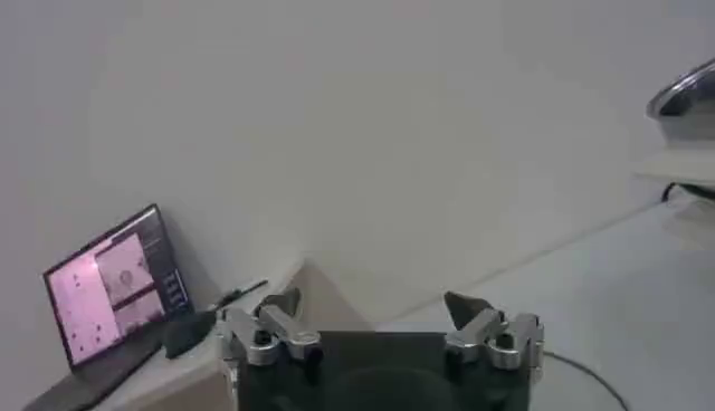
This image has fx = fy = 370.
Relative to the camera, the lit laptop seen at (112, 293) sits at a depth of 0.79 m.
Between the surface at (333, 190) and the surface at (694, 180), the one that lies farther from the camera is the surface at (333, 190).
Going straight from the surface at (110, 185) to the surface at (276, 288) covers 0.48 m.
